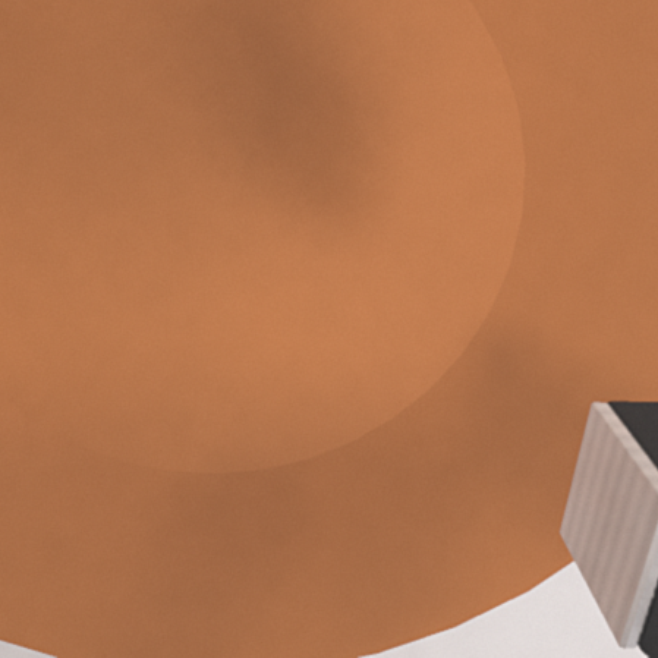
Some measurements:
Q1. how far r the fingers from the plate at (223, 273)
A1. 1.8 inches.

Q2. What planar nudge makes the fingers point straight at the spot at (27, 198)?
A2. 1.4 inches to the left / 1.0 inches up.

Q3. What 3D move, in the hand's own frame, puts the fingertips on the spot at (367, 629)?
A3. 1.2 inches to the right / 2.6 inches down / 1.2 inches forward.

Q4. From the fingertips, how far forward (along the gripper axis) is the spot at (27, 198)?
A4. 1.7 inches.

